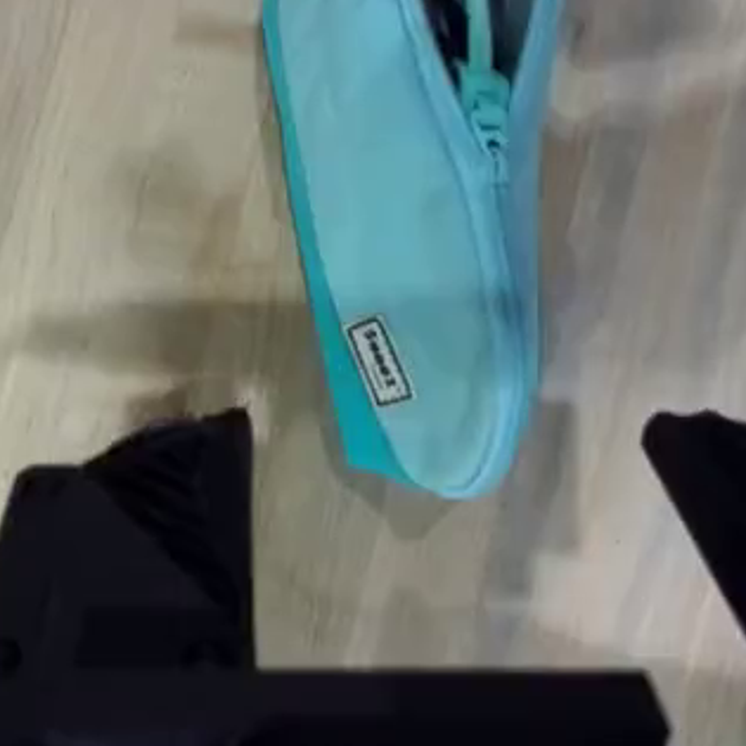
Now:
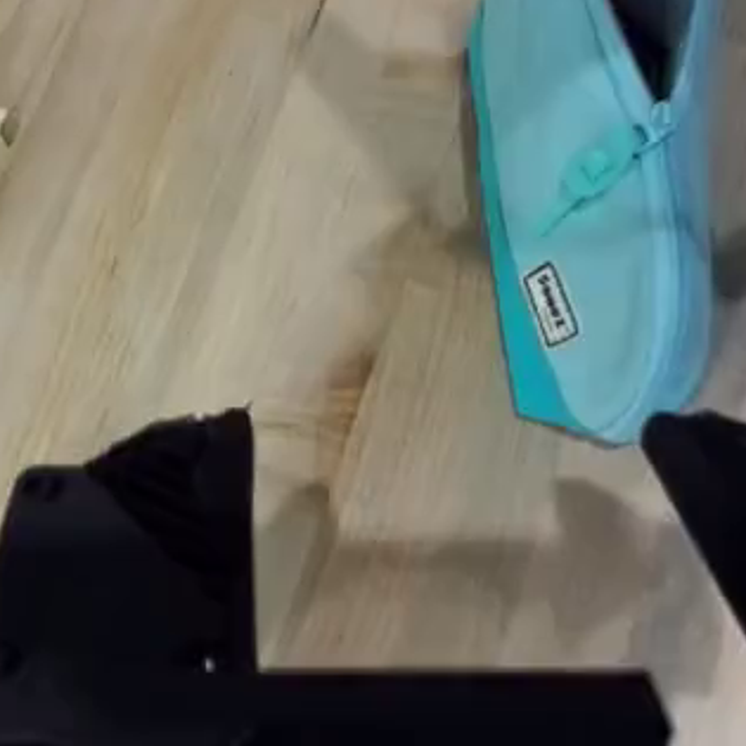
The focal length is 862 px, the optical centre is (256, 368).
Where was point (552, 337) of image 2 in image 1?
[383, 396]
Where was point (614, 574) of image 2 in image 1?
[440, 615]
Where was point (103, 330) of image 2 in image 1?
out of view
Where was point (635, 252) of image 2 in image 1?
[474, 336]
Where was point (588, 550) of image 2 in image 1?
[415, 594]
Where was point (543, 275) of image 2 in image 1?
[370, 330]
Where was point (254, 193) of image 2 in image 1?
[26, 195]
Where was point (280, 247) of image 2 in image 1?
[65, 266]
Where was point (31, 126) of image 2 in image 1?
out of view
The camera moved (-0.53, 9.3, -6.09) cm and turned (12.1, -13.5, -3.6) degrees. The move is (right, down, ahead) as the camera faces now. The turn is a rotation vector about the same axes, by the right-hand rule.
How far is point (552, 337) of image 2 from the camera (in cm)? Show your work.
Match in image 1: (383, 396)
Lens distortion: small
Without the rotation = (383, 396) rotated by (-12.1, 13.5, 3.6) degrees = (602, 607)
Shift in y = 607 - 337 = 270 px
Pixels from centre = 607 - 368 = 239 px
Depth = (focal length * move down - pixels from centre * move ahead) / shift = (862 * 9.3 - 239 * (-6.09)) / 270 = (8016.6 - (-1455.51)) / 270 = 9472.11 / 270 = 35.1 cm
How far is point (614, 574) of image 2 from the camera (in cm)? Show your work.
Match in image 1: (440, 615)
Lens distortion: small
Without the rotation = (440, 615) rotated by (-12.1, 13.5, 3.6) degrees = (673, 882)
Shift in y = 882 - 574 = 308 px
Pixels from centre = 882 - 368 = 514 px
Depth = (focal length * move down - pixels from centre * move ahead) / shift = (862 * 9.3 - 514 * (-6.09)) / 308 = (8016.6 - (-3130.26)) / 308 = 11146.86 / 308 = 36.2 cm
